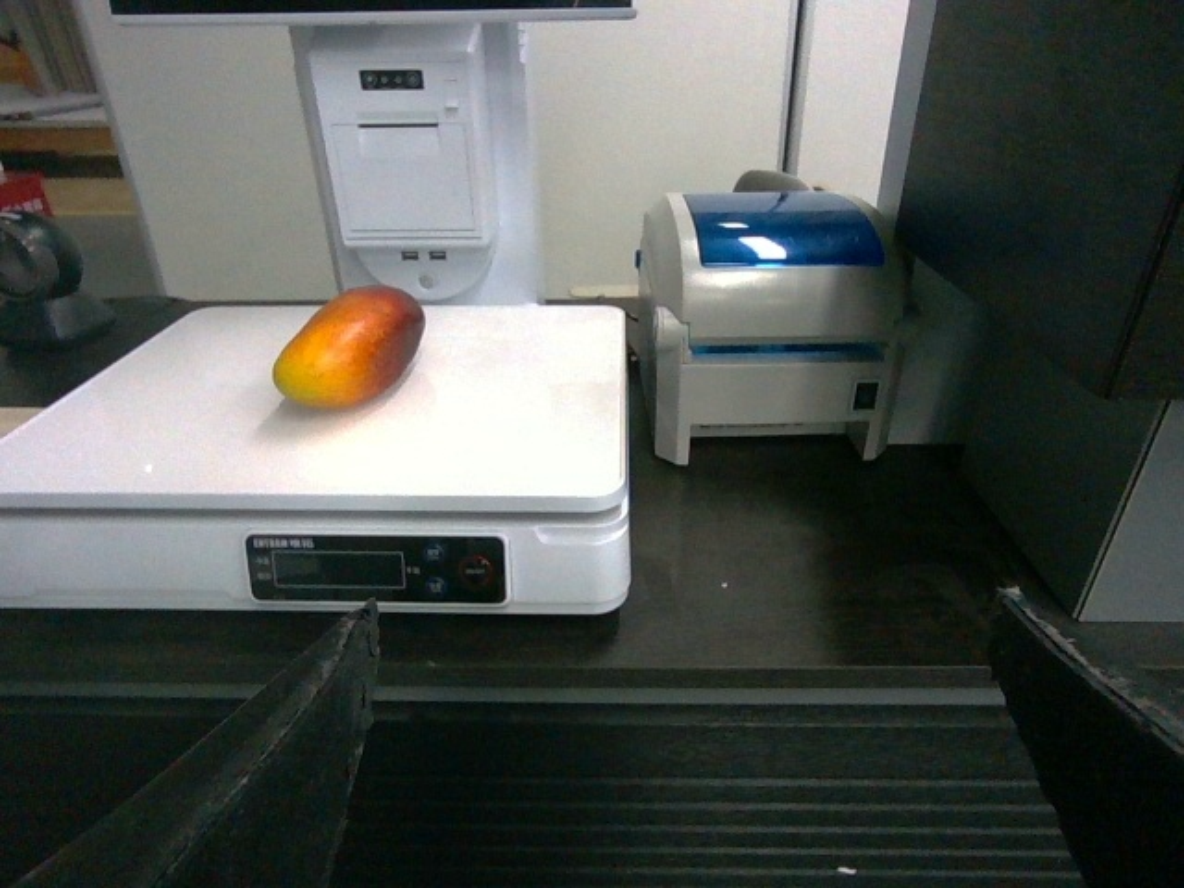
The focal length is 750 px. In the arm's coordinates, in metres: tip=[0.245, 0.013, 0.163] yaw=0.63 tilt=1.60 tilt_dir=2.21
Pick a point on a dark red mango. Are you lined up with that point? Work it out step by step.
Dark red mango: at (350, 346)
Where the gripper would land if lowered vertically: below the picture
Gap right in the picture ≈ -0.161 m
Gap up in the picture ≈ 0.318 m
Picture right, in the arm's axes = (cos(yaw), sin(yaw)) = (cos(0.63), sin(0.63)) = (0.808, 0.589)
Picture up, in the arm's axes = (-sin(yaw), cos(yaw)) = (-0.589, 0.808)
Move = gap right × picture right + gap up × picture up = -0.161 × (0.808, 0.589) + 0.318 × (-0.589, 0.808) = (-0.317, 0.162) m
New position = tip + move = (0.245, 0.013) + (-0.317, 0.162) = (-0.072, 0.175) m
Length of the move = √((-0.317)² + 0.162²) = 0.356 m
Lined up (within 0.02 m)? 0.356 ≥ 0.02, so no
